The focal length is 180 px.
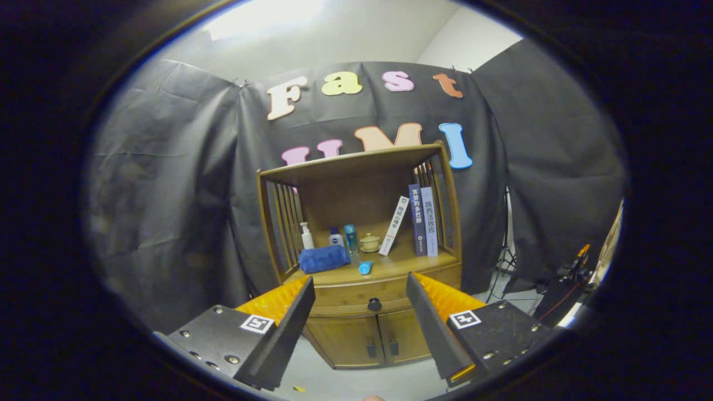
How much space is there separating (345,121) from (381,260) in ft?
2.582

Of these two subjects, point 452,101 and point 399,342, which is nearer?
point 399,342

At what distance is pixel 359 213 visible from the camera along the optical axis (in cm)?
82.0

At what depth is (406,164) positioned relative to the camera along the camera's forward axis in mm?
682

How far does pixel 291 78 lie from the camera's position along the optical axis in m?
0.840

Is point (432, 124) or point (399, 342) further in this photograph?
point (432, 124)

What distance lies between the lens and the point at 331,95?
85.7 centimetres

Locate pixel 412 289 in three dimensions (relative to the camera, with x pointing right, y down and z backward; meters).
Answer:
(0.041, 0.074, -0.128)

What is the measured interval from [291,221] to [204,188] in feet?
1.477

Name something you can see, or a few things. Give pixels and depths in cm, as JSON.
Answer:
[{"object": "countertop", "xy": [390, 266], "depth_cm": 54.2}, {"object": "drawer", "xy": [356, 294], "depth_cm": 46.1}, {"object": "blue pouch", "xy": [324, 259], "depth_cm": 56.8}]

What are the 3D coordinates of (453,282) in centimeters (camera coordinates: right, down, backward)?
(28.1, 25.8, -45.5)

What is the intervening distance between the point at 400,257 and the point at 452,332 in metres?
0.577

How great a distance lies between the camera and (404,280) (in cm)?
45.7

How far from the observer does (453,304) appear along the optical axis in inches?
3.37

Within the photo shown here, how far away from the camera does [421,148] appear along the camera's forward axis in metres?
0.482

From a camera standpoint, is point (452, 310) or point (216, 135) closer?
point (452, 310)

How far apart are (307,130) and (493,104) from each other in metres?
1.343

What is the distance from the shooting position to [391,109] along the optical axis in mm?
873
